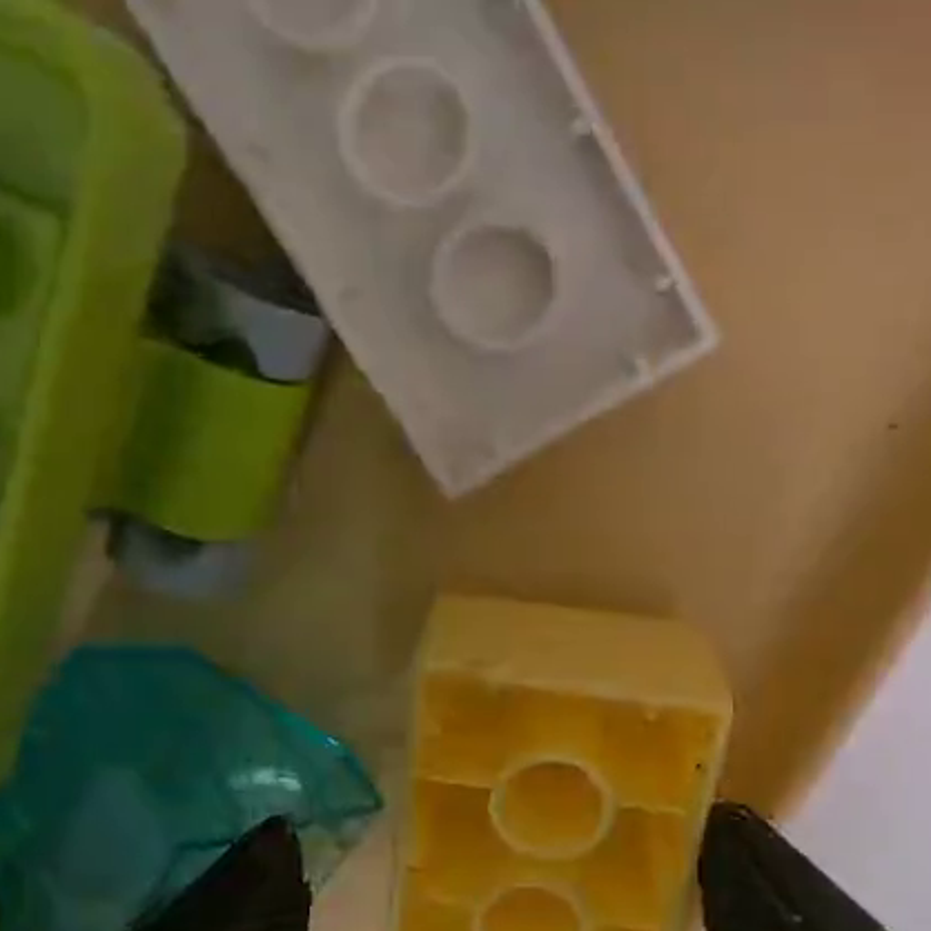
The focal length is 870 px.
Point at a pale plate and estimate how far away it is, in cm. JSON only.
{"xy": [437, 201], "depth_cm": 8.4}
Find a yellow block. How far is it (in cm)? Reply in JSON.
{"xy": [553, 871], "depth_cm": 9.3}
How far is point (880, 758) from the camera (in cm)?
11.7
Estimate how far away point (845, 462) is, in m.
0.101
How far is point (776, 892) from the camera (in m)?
0.072
